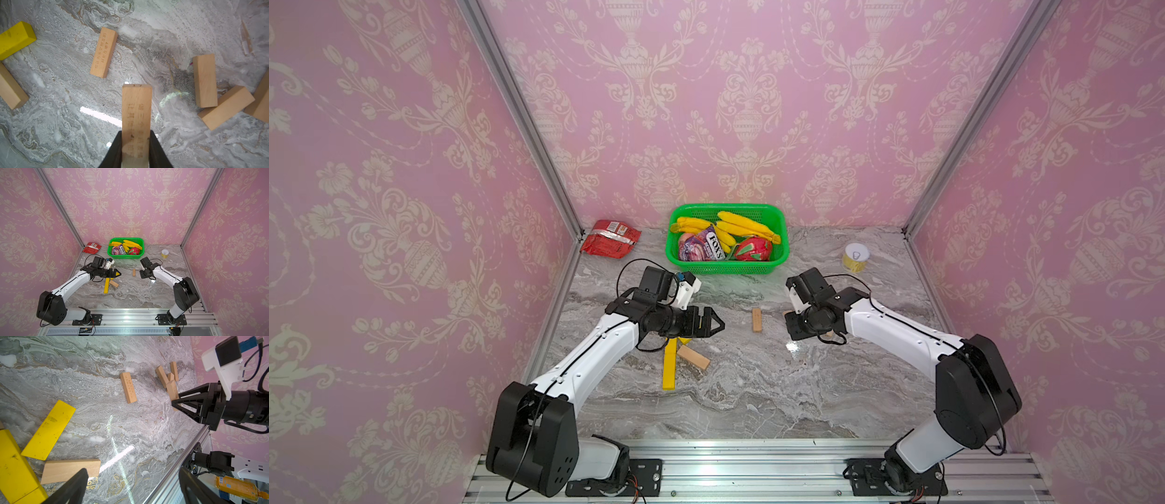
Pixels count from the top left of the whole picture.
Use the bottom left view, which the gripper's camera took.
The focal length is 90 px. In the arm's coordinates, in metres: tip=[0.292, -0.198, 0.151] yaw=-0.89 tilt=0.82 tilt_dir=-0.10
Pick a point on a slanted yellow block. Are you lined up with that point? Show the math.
Slanted yellow block: pixel (49, 430)
Where the gripper would land if it went straight down: (95, 447)
Gap right in the image ~ -0.076 m
Gap up in the image ~ 0.036 m
Image right, in the arm's axes = (cos(yaw), sin(yaw)) = (cos(-0.89), sin(-0.89)) = (0.629, -0.777)
Image up, in the arm's axes = (-sin(yaw), cos(yaw)) = (0.777, 0.629)
Move = gap right * image right + gap up * image up = -0.076 * (0.629, -0.777) + 0.036 * (0.777, 0.629) = (-0.020, 0.082) m
New position = tip + move = (0.292, -0.198) + (-0.020, 0.082) = (0.272, -0.116) m
Distance to move = sqrt((-0.020)**2 + 0.082**2) = 0.084 m
Lined up (within 0.02 m)? 0.084 >= 0.02, so no
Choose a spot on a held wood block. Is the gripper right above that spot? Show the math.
Held wood block: pixel (172, 391)
Where the gripper would land if it went straight down: (95, 447)
Gap right in the image ~ 0.162 m
Gap up in the image ~ 0.126 m
Image right, in the arm's axes = (cos(yaw), sin(yaw)) = (cos(-0.89), sin(-0.89)) = (0.629, -0.777)
Image up, in the arm's axes = (-sin(yaw), cos(yaw)) = (0.777, 0.629)
Move = gap right * image right + gap up * image up = 0.162 * (0.629, -0.777) + 0.126 * (0.777, 0.629) = (0.200, -0.047) m
New position = tip + move = (0.292, -0.198) + (0.200, -0.047) = (0.492, -0.245) m
Distance to move = sqrt(0.200**2 + (-0.047)**2) = 0.205 m
Lined up (within 0.02 m)? 0.205 >= 0.02, so no
